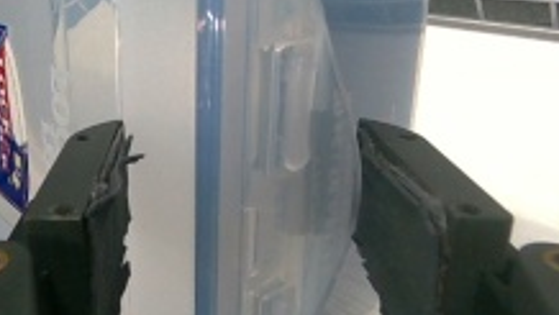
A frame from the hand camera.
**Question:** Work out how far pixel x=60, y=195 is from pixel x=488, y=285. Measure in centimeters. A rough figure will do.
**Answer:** They're about 6 centimetres apart.

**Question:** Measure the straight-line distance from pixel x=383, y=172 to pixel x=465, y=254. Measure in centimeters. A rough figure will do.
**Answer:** Around 2 centimetres, point to point.

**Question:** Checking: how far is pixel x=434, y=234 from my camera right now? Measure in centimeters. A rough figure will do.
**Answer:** 8 centimetres.

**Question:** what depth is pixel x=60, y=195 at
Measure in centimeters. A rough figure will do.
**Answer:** It's 7 centimetres away.

